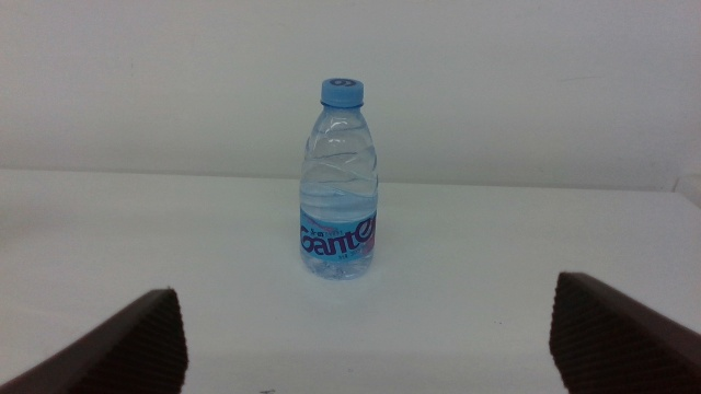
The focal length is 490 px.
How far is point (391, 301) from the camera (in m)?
0.419
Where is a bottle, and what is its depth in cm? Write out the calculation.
Location: (340, 167)
Edges: (301, 178), (377, 178)
Span in the image = 377 − 301 = 76 px
True span ≈ 6.2 cm
Depth = focal length × true span / span in the image = 490 × 6.2 / 76 = 40.0 cm
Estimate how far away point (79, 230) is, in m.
0.483
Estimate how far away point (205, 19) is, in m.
0.571
